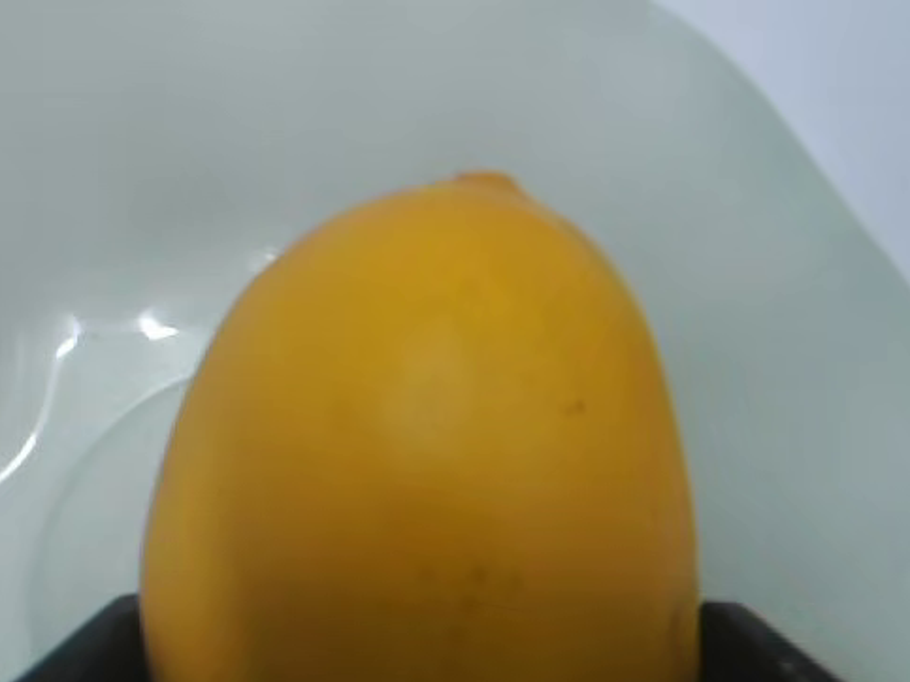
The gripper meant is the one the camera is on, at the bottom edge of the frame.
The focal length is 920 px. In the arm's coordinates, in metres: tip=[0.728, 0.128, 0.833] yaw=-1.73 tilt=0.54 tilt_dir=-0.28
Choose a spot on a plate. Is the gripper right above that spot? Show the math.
Plate: pixel (48, 187)
Where the gripper would land: (422, 662)
Offset right in the picture ≈ -0.061 m
Offset up in the picture ≈ 0.074 m
Picture right, in the arm's axes = (cos(yaw), sin(yaw)) = (cos(-1.73), sin(-1.73)) = (-0.159, -0.987)
Picture up, in the arm's axes = (-sin(yaw), cos(yaw)) = (0.987, -0.159)
Move = offset right × picture right + offset up × picture up = -0.061 × (-0.159, -0.987) + 0.074 × (0.987, -0.159) = (0.083, 0.048) m
New position = tip + move = (0.728, 0.128) + (0.083, 0.048) = (0.811, 0.176) m
Length of the move = √(0.083² + 0.048²) = 0.096 m
Lined up (within 0.02 m)? 0.096 ≥ 0.02, so no
